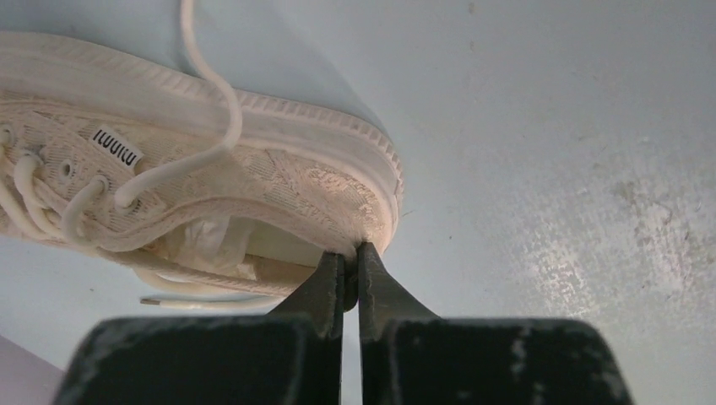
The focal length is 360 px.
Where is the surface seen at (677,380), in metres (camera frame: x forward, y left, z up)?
(0.280, -0.246, -0.137)

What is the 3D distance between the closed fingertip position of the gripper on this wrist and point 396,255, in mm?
87

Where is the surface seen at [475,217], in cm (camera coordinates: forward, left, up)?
(20.9, -6.6, -0.8)

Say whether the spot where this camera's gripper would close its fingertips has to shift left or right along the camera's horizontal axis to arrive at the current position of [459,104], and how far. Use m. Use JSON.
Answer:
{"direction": "right", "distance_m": 0.050}

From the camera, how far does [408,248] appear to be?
0.23 metres

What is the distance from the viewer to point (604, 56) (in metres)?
0.15

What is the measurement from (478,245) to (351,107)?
0.11 metres

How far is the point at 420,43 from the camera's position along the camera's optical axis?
159mm

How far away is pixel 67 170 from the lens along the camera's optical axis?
14.2 cm

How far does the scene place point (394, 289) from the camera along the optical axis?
92 mm

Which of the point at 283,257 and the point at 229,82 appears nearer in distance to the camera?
the point at 283,257

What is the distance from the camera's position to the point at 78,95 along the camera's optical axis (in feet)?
0.49

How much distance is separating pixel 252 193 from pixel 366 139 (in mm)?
63

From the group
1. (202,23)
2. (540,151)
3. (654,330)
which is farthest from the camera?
(654,330)

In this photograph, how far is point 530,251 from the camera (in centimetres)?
22.0

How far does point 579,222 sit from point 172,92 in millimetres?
222

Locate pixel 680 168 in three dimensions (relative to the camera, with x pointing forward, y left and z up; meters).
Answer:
(0.181, -0.161, 0.018)

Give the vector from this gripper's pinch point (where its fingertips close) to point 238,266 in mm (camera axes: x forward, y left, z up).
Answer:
(1, 48, -8)

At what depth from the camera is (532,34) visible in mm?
152

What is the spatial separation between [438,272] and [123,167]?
0.600 ft

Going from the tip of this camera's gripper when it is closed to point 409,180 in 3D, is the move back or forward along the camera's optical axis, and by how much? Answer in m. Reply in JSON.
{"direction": "forward", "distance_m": 0.050}

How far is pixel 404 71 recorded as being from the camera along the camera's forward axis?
0.545ft

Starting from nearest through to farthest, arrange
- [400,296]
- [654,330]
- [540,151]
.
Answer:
[400,296] → [540,151] → [654,330]

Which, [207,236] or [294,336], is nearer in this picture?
[294,336]

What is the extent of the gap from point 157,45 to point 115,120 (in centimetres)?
4.7
